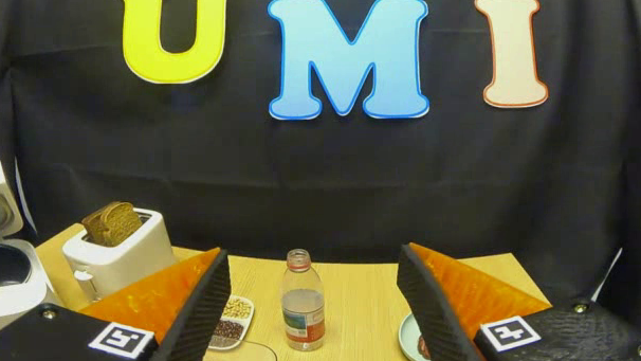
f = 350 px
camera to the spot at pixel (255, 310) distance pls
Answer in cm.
59.5 cm
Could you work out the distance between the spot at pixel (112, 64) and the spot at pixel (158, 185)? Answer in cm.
37.5 cm
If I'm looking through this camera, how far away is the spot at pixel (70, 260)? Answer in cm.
45.3 cm
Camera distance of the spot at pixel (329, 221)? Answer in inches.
31.7 in
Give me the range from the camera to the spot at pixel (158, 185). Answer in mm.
807 mm
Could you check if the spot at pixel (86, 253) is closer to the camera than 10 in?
no
